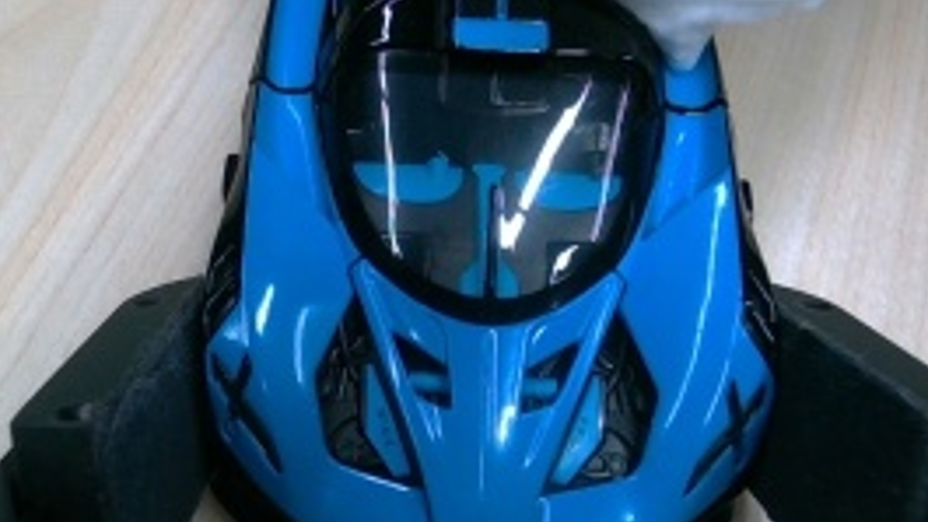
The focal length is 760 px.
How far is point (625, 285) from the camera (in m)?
0.08
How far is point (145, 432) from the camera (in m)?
0.07
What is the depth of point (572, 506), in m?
0.08
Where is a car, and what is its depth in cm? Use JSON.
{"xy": [488, 303], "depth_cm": 8.1}
